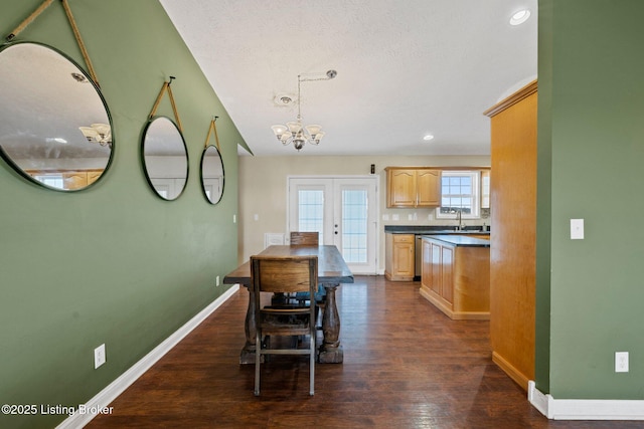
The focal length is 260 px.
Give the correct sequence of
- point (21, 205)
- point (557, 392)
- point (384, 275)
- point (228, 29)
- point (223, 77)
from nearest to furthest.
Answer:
point (21, 205), point (557, 392), point (228, 29), point (223, 77), point (384, 275)

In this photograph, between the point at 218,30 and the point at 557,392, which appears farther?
the point at 218,30

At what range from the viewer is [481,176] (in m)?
5.14

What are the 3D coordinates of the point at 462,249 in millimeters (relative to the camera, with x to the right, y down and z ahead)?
(1591, 399, 2990)

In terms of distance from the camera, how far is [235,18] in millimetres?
2352

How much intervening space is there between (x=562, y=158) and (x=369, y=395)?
72.5 inches

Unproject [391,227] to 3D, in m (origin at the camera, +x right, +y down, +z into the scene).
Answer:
(1.38, 0.26, 5.19)

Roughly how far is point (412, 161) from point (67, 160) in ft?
16.5

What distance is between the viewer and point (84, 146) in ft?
4.90

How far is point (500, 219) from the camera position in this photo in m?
2.02

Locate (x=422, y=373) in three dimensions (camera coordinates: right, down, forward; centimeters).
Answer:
(74, 117, 195)

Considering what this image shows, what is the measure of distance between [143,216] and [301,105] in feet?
8.14

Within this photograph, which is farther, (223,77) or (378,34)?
(223,77)

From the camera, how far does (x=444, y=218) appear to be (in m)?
5.26

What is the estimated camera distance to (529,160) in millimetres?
1726

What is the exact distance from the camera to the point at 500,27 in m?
2.44

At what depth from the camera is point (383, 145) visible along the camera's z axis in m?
4.83

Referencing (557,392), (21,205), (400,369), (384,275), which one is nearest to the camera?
(21,205)

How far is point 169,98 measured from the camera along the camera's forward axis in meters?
2.43

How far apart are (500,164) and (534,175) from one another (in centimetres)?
39

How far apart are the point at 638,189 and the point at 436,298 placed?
230 centimetres

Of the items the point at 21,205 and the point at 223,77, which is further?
the point at 223,77

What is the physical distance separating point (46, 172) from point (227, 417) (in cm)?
161
